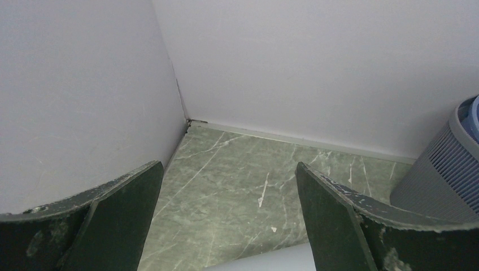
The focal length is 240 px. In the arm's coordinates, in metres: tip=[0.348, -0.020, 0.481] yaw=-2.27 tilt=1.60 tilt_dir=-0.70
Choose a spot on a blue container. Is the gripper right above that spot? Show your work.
Blue container: at (469, 122)
Going straight down, the gripper lands: below the picture
Gap right in the picture ≈ 0.366 m
Gap up in the picture ≈ 0.185 m
Picture right, in the arm's axes = (cos(yaw), sin(yaw)) = (cos(-2.27), sin(-2.27)) = (-0.644, -0.765)
Picture up, in the arm's axes = (-sin(yaw), cos(yaw)) = (0.765, -0.644)
Move = gap right × picture right + gap up × picture up = 0.366 × (-0.644, -0.765) + 0.185 × (0.765, -0.644) = (-0.094, -0.399) m
Target = tip + move = (0.348, -0.020) + (-0.094, -0.399) = (0.254, -0.419) m
Distance to move = √((-0.094)² + (-0.399)²) = 0.410 m
Lined up (within 0.02 m)? 0.410 ≥ 0.02, so no
